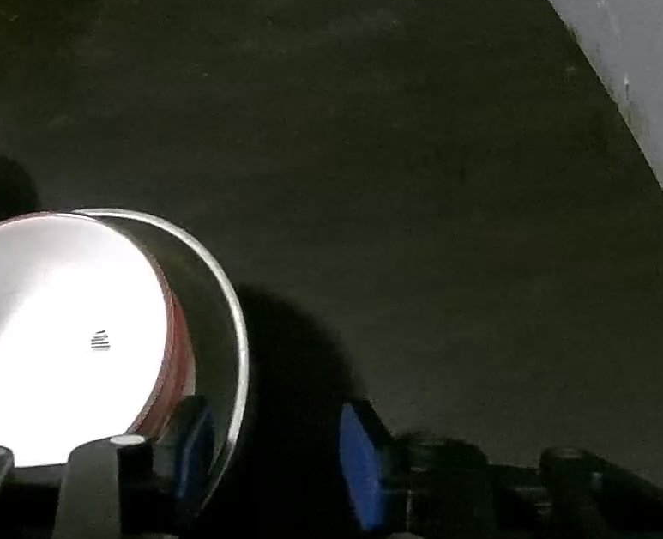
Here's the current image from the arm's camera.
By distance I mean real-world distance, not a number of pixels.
Operator: Give an estimate of the distance between the spot at (x=448, y=118) and the spot at (x=394, y=379). A rough figure will do.
Robot: 12 centimeters
Operator: Give an estimate of the distance between the spot at (x=629, y=159) and the spot at (x=220, y=179). A rough figure will do.
Robot: 17 centimeters
Operator: Give an estimate of the distance between the spot at (x=105, y=524) and the spot at (x=481, y=426). A rough figure will do.
Robot: 14 centimeters
Operator: Which sits in front relative to the camera, the spot at (x=448, y=118) or the spot at (x=105, y=475)?
Robot: the spot at (x=105, y=475)
Operator: i need the depth for the spot at (x=481, y=426)
A rough figure will do.
Robot: 18 centimeters
